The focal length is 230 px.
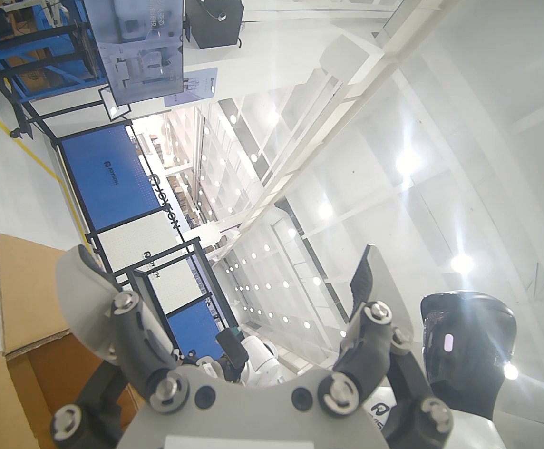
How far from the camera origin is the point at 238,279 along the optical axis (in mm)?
7066

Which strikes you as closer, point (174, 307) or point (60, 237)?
point (60, 237)

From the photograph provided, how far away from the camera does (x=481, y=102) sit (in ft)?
12.379

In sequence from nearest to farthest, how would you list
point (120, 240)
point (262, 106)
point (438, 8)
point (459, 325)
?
point (459, 325) < point (120, 240) < point (438, 8) < point (262, 106)

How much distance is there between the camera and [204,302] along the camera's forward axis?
2.990 metres

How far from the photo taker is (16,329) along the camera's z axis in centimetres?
18.5

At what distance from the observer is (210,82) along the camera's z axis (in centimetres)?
345.1

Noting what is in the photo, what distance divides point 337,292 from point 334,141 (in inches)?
146.78

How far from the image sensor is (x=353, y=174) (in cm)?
537.3

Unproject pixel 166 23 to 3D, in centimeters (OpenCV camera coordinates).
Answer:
(-99.2, -191.3, 207.7)

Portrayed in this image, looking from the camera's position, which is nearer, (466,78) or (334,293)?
(466,78)

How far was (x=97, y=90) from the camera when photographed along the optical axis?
265.9 cm

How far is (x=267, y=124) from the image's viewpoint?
5.838m

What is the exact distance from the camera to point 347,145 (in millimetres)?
5468

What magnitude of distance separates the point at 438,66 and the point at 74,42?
5247 millimetres

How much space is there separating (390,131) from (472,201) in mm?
2010

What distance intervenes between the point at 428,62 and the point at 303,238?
4.310m

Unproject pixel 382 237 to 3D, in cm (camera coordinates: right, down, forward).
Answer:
(238.9, 27.5, 506.3)

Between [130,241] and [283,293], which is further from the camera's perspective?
[283,293]

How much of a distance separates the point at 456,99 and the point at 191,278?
17.229ft

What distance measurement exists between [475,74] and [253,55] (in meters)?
3.554

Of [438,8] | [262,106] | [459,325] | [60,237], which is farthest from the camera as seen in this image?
[262,106]

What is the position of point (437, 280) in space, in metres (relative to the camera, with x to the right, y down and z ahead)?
(3.202, 1.087, 4.468)
